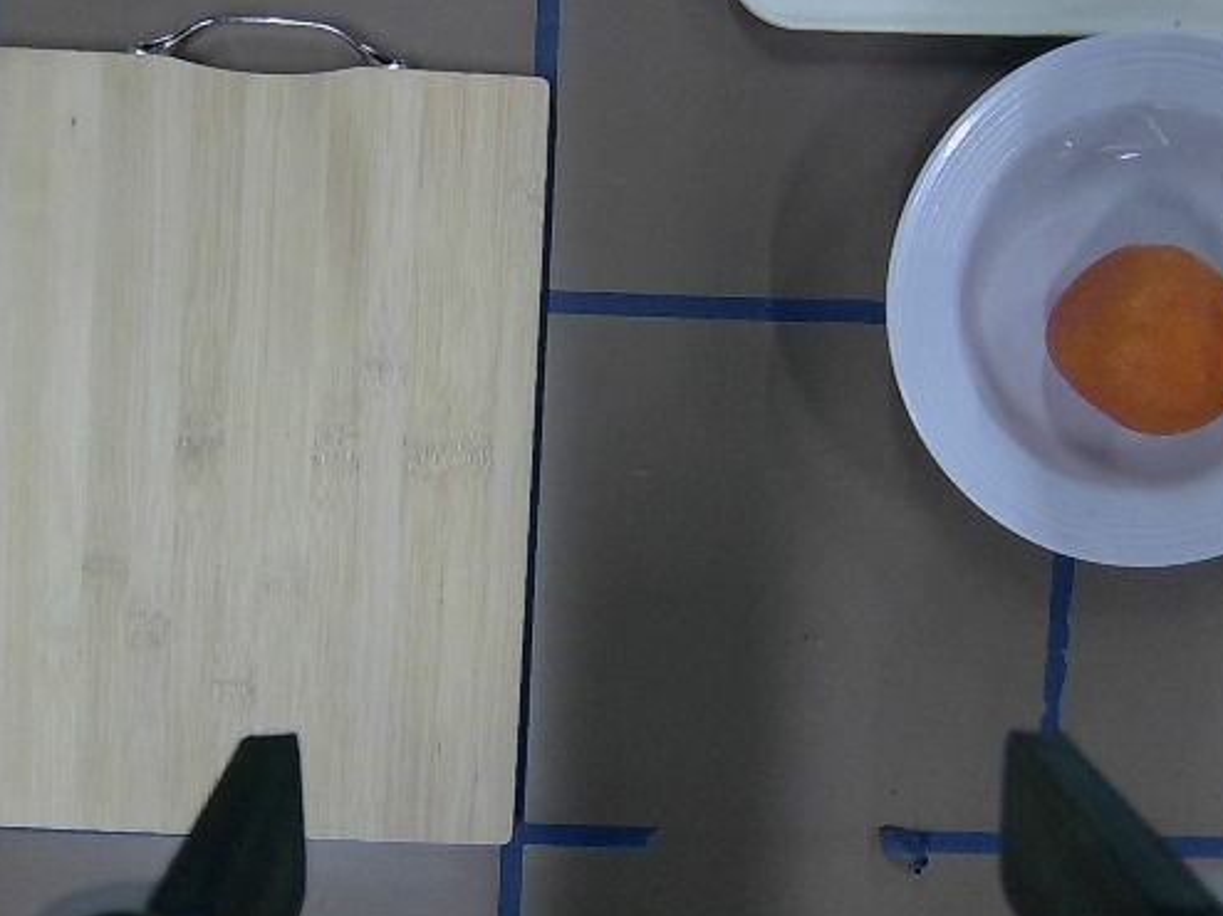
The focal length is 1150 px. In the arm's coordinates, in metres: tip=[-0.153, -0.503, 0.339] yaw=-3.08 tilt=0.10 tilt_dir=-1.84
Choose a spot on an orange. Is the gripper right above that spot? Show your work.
Orange: at (1149, 332)
Spot straight below the gripper: (562, 470)
Gap right in the picture ~ 0.226 m
Gap up in the picture ~ 0.056 m
Picture right, in the arm's axes = (cos(yaw), sin(yaw)) = (cos(-3.08), sin(-3.08)) = (-0.998, -0.062)
Picture up, in the arm's axes = (-sin(yaw), cos(yaw)) = (0.062, -0.998)
Move = gap right * picture right + gap up * picture up = 0.226 * (-0.998, -0.062) + 0.056 * (0.062, -0.998) = (-0.222, -0.070) m
Goal = tip + move = (-0.153, -0.503) + (-0.222, -0.070) = (-0.375, -0.573) m
Distance to move = sqrt((-0.222)**2 + (-0.070)**2) = 0.233 m
Lined up (within 0.02 m)? 0.233 >= 0.02, so no
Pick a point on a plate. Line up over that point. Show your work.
Plate: at (1127, 137)
Spot straight below the gripper: (562, 470)
Gap right in the picture ~ 0.241 m
Gap up in the picture ~ 0.138 m
Picture right, in the arm's axes = (cos(yaw), sin(yaw)) = (cos(-3.08), sin(-3.08)) = (-0.998, -0.062)
Picture up, in the arm's axes = (-sin(yaw), cos(yaw)) = (0.062, -0.998)
Move = gap right * picture right + gap up * picture up = 0.241 * (-0.998, -0.062) + 0.138 * (0.062, -0.998) = (-0.232, -0.153) m
Goal = tip + move = (-0.153, -0.503) + (-0.232, -0.153) = (-0.385, -0.656) m
Distance to move = sqrt((-0.232)**2 + (-0.153)**2) = 0.278 m
Already lined up (within 0.02 m)? 0.278 >= 0.02, so no
